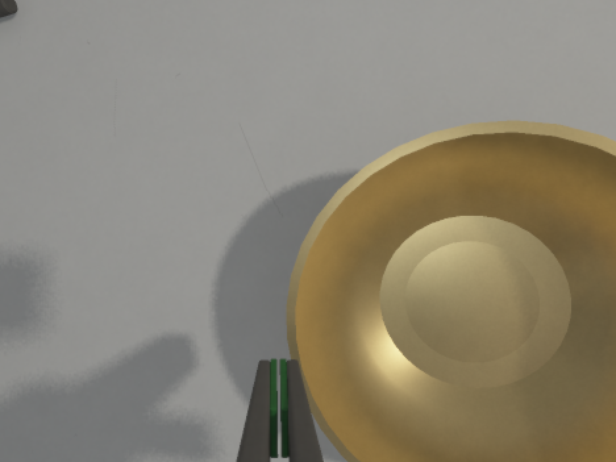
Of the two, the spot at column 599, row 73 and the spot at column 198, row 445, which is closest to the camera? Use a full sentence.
Between the spot at column 198, row 445 and the spot at column 599, row 73, the nearer to the camera turns out to be the spot at column 599, row 73.
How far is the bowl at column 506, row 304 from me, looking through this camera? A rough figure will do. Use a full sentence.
Measured from the camera, the bowl at column 506, row 304 is 15 cm away.
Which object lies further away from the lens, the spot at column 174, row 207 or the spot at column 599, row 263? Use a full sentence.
Depth comparison of the spot at column 174, row 207 and the spot at column 599, row 263: the farther is the spot at column 174, row 207.
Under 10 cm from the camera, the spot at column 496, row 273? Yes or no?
No
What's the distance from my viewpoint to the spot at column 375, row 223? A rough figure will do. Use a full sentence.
The spot at column 375, row 223 sits 14 cm from the camera.
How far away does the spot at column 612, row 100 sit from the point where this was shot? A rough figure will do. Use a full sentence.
Looking through the camera, the spot at column 612, row 100 is about 14 cm away.
